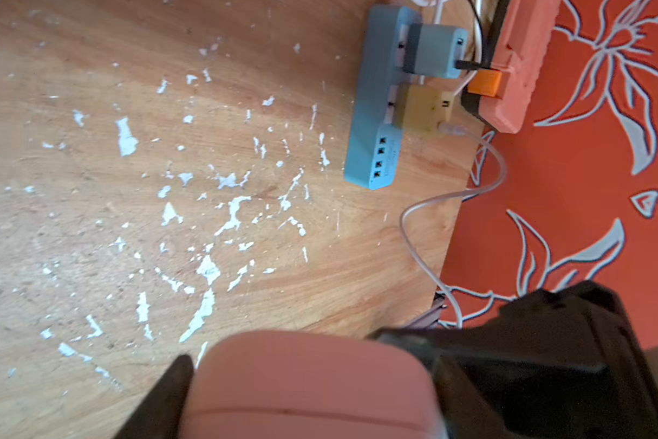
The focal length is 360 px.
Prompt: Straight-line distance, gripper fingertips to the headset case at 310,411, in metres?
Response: 0.031 metres

